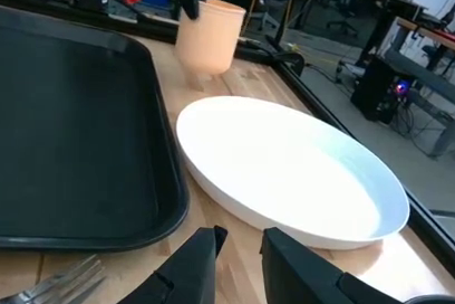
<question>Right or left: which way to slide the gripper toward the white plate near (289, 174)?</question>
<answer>Right</answer>
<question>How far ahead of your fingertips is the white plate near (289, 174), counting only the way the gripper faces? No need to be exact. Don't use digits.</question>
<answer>Thirty centimetres</answer>
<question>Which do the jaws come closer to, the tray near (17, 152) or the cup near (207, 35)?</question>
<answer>The tray</answer>
